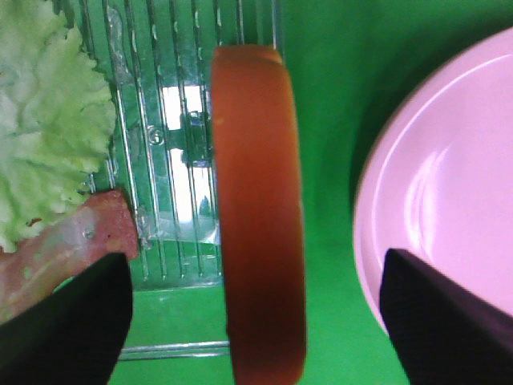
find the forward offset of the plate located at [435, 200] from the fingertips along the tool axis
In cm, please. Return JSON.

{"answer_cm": 10.2}

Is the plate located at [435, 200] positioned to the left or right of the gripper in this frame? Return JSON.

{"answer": "right"}

